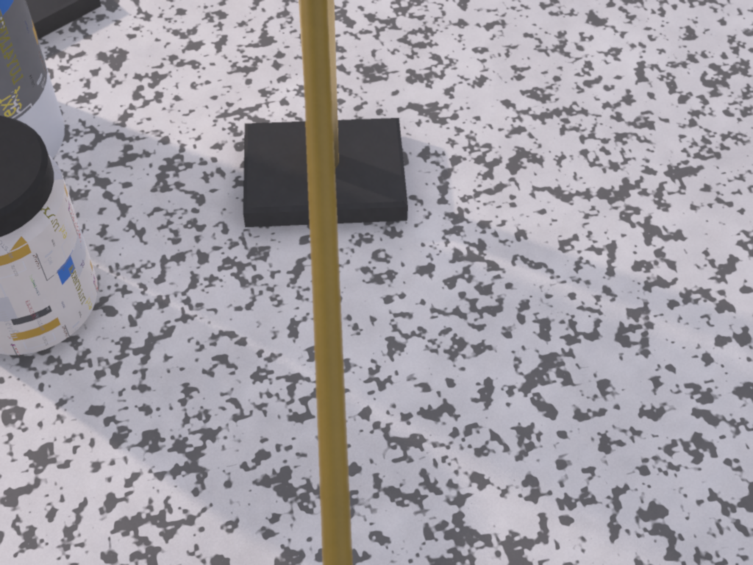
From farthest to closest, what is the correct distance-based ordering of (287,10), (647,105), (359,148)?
1. (287,10)
2. (647,105)
3. (359,148)

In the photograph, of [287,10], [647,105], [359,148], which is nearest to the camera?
[359,148]

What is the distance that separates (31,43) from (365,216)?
18.3cm

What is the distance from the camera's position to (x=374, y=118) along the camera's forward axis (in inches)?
22.66

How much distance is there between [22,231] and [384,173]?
7.35 inches

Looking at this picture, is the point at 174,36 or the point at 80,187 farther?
the point at 174,36

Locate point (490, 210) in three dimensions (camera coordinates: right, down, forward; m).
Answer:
(0.058, -0.037, 0.559)

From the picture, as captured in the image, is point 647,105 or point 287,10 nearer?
point 647,105

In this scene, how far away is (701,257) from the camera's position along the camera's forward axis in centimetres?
54.2

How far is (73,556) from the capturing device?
0.449 m

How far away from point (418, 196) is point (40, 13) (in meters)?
0.258

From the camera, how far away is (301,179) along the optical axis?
1.806 ft

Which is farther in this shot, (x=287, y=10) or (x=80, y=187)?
(x=287, y=10)

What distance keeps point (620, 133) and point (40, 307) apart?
1.033 ft

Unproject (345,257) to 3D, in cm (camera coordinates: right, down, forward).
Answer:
(-1.5, -1.3, 54.0)

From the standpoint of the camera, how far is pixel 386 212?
546mm

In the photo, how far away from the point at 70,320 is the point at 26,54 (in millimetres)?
133

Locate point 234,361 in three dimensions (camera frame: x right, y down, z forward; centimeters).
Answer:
(-6.6, 3.7, 50.4)

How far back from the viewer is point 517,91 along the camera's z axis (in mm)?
610

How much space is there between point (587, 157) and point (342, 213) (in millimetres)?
138

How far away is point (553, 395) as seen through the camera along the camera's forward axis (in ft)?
1.624

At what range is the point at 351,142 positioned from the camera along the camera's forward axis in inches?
22.26

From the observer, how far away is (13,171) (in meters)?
0.442
